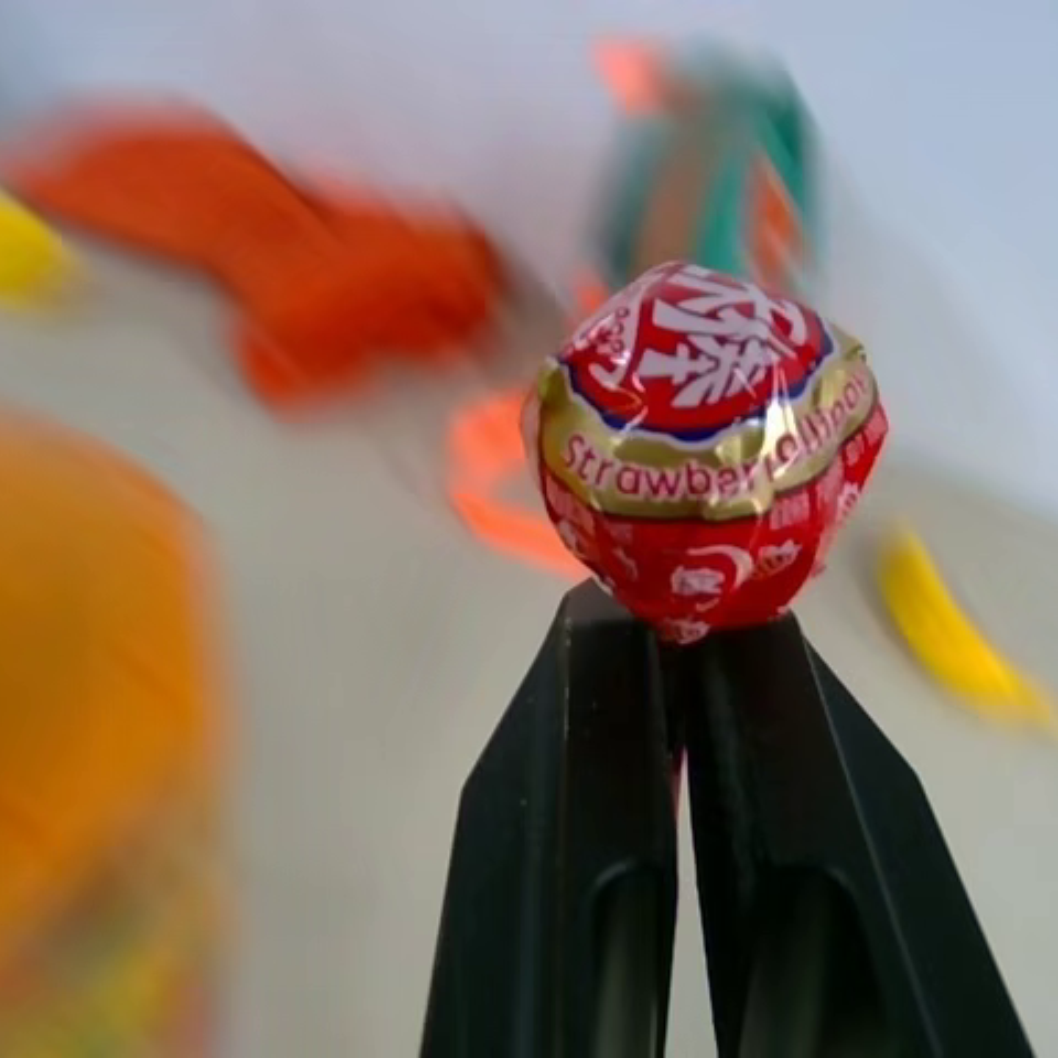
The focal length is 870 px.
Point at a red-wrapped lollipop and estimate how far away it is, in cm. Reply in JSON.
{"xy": [702, 455], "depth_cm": 6.5}
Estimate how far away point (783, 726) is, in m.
0.066
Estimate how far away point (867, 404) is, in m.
0.073
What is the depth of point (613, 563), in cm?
7.1
